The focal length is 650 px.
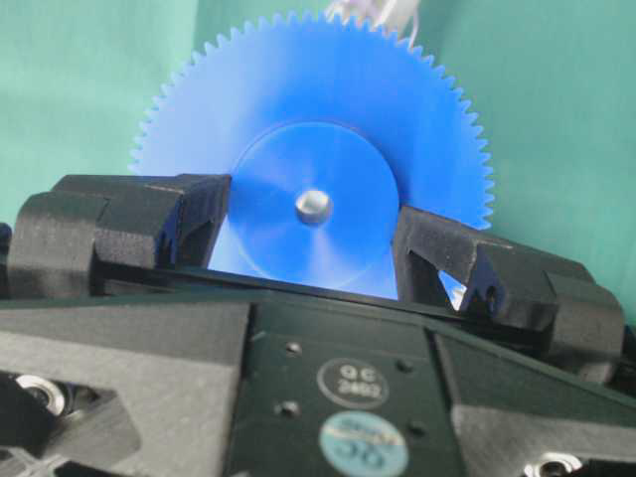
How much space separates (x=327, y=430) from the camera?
0.079m

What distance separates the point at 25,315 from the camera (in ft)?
0.306

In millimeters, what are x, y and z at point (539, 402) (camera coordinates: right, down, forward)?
(32, 22, 92)

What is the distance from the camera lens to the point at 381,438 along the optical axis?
3.09 inches

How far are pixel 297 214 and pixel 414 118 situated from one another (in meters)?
0.042

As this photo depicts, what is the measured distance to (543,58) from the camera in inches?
11.53

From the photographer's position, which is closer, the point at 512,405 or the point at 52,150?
the point at 512,405

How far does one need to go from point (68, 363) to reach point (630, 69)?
0.952ft

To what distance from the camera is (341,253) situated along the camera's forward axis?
0.184m

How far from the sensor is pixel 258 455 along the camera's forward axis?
0.074 m

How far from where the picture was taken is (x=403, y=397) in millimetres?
85

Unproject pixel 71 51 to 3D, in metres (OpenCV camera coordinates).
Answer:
(-0.108, -0.087, 0.287)

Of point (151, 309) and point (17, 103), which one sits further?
point (17, 103)

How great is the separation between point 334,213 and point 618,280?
8.14 inches

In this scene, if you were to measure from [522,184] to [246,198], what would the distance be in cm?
17.6

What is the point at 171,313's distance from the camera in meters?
0.098

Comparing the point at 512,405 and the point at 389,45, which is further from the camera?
the point at 389,45

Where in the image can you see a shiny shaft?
[312, 206]
